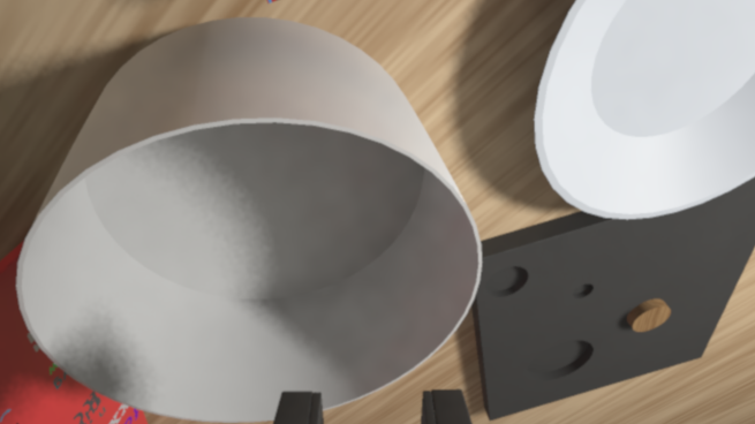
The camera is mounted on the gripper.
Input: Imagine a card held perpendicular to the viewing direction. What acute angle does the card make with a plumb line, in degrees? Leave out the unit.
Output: 48
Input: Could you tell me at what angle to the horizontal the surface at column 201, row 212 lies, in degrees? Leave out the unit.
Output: 0
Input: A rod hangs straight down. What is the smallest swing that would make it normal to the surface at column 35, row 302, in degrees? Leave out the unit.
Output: 90
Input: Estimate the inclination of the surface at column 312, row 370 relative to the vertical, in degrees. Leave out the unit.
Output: 0
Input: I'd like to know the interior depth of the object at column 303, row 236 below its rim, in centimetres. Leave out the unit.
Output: 6
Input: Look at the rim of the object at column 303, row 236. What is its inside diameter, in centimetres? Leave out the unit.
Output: 13
